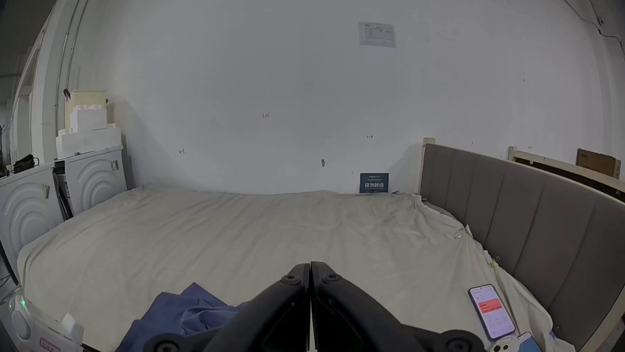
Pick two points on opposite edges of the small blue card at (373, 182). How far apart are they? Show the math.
Physical size ≈ 18.0 cm
Endpoints: (359, 183), (388, 182)
Size in the image = √((388 - 359)² + (183 - 182)²) = 29 px
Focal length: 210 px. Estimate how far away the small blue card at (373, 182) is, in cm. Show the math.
Distance = focal length · physical size / size in the image = 210 · 18.0 / 29 = 130.3 cm
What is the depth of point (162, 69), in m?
1.12
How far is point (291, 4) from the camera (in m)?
0.99
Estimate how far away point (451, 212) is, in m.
0.73
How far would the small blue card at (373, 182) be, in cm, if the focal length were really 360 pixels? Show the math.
Distance = focal length · physical size / size in the image = 360 · 18.0 / 29 = 223.4 cm
